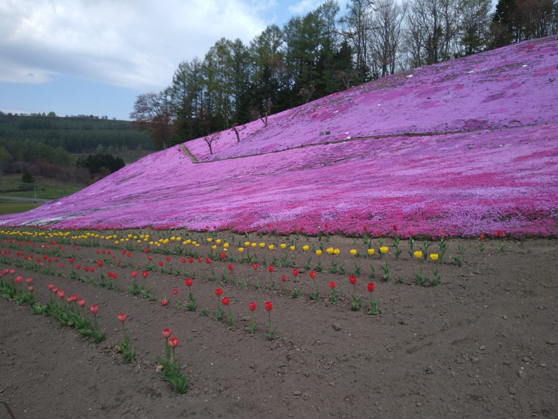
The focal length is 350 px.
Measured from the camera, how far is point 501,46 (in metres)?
39.3

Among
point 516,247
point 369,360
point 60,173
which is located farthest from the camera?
point 60,173

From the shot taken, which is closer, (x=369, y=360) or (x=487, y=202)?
(x=369, y=360)

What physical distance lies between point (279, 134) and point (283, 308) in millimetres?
26993

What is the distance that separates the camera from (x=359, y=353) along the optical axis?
131 inches

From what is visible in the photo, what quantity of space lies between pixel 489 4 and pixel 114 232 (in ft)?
170

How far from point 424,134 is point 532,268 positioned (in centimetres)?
1549

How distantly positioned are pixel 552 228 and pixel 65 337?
6.73 m

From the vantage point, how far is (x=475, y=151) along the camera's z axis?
39.9ft

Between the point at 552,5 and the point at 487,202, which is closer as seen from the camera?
the point at 487,202

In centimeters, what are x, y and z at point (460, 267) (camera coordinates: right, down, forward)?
(239, 77, 468)

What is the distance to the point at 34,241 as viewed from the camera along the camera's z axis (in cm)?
1128

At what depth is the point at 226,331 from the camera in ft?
13.0

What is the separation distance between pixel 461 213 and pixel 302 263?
302cm

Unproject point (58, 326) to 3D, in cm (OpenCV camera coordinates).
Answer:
(-278, 148, 446)

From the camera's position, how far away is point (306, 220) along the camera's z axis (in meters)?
7.59

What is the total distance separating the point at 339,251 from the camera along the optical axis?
207 inches

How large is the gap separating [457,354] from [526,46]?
32.4m

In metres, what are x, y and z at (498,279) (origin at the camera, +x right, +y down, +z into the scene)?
(2.62, 0.84, 4.24)

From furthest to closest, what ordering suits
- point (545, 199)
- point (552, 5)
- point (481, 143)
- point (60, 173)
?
point (60, 173), point (552, 5), point (481, 143), point (545, 199)

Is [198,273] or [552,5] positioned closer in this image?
[198,273]

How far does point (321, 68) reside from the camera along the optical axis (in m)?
49.2

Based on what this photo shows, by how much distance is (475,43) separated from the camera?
4199 cm
